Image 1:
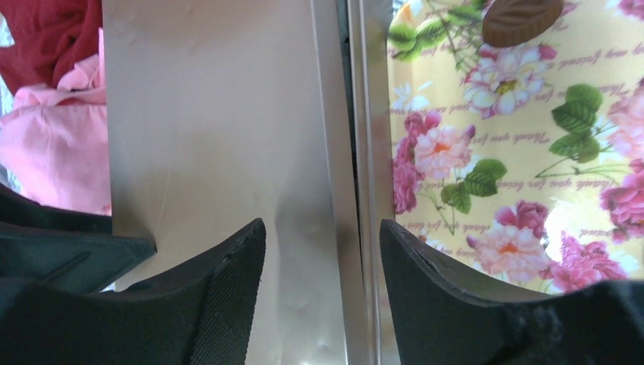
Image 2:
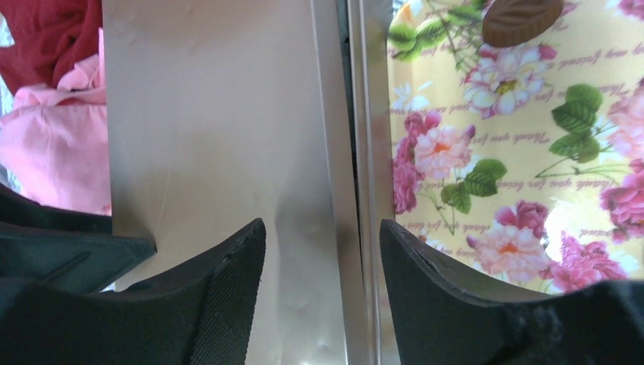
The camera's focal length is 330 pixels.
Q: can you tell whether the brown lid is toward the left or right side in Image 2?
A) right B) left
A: A
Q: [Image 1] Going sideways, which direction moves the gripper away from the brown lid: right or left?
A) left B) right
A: A
